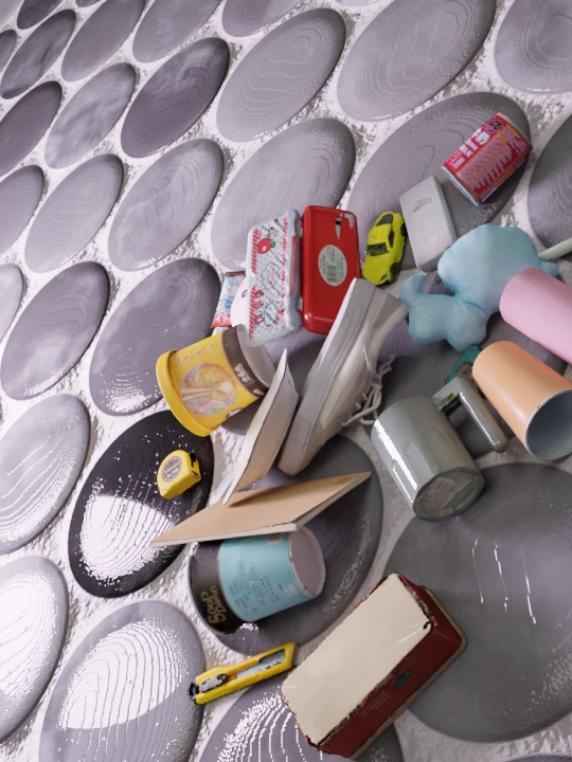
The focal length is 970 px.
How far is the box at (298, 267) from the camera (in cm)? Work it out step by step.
Endpoints: (312, 205), (313, 333)
Physical span ≈ 16.1 cm
Span in pixels = √((313 - 312)² + (333 - 205)²) = 128 px
Depth = focal length × physical span / span in pixels = 970 × 16.1 / 128 = 122.0 cm
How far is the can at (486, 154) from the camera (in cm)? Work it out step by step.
Endpoints: (458, 188), (517, 129)
Physical span ≈ 10.0 cm
Span in pixels = √((517 - 458)² + (188 - 129)²) = 83 px
Depth = focal length × physical span / span in pixels = 970 × 10.0 / 83 = 116.9 cm
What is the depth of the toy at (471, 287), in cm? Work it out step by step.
Endpoints: (412, 338), (530, 236)
Physical span ≈ 16.9 cm
Span in pixels = √((530 - 412)² + (338 - 236)²) = 156 px
Depth = focal length × physical span / span in pixels = 970 × 16.9 / 156 = 105.1 cm
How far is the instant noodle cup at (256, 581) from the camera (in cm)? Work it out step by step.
Endpoints: (190, 592), (325, 572)
Physical span ≈ 14.6 cm
Span in pixels = √((325 - 190)² + (592 - 572)²) = 136 px
Depth = focal length × physical span / span in pixels = 970 × 14.6 / 136 = 104.1 cm
